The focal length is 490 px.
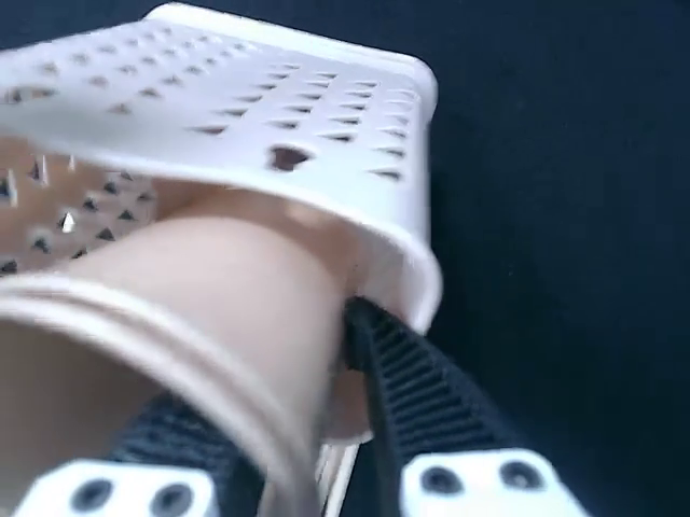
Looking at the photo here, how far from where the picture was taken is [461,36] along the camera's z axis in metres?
0.288

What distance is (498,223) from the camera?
0.830ft

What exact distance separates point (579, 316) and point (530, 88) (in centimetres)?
12.9

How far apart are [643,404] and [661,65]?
0.191m

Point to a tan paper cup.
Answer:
[194,291]

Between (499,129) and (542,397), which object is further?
(499,129)

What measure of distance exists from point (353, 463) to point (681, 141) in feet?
0.791

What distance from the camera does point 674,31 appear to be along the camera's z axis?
286mm

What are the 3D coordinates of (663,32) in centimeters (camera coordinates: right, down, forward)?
(19.1, -12.8, 28.6)

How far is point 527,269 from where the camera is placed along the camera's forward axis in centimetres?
24.6

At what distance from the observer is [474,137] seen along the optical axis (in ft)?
0.879

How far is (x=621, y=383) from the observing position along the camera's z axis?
0.750 feet

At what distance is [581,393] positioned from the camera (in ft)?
0.747

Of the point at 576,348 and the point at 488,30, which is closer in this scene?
the point at 576,348

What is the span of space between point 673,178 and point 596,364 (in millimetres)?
111

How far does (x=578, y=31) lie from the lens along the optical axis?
287mm

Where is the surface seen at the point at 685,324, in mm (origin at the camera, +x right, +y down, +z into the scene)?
(167, 36, 236)
